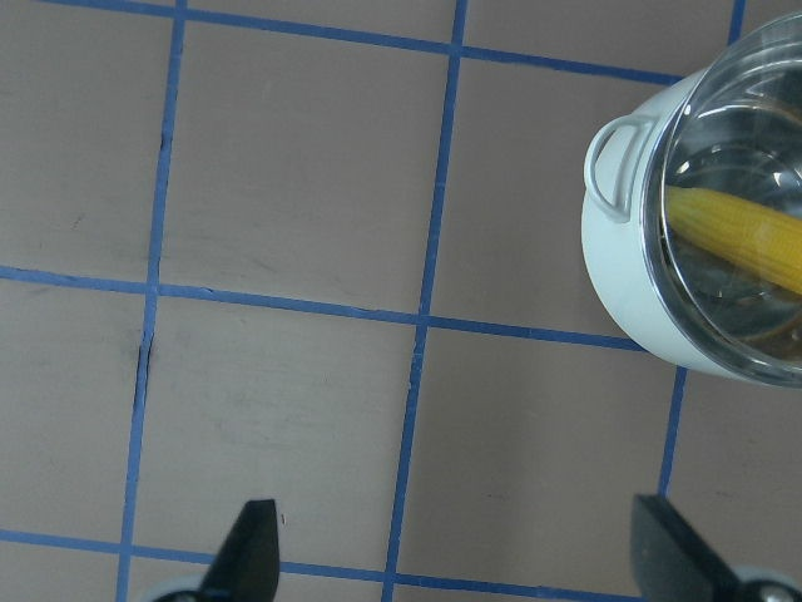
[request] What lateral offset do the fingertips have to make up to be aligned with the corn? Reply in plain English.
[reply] Looks like 24.2 cm right.
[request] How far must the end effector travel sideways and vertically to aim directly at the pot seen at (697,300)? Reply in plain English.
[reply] Adjust 18.7 cm right and 3.4 cm up.
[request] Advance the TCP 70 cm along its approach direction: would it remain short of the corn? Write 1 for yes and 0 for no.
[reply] 0
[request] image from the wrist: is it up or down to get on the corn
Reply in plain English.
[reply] Shift up.
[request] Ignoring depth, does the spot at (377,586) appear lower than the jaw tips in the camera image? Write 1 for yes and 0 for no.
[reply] 1.
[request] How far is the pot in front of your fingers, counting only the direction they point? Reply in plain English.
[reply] 23.8 cm more.
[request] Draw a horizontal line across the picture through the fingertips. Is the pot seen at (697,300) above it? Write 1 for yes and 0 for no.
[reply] 1.
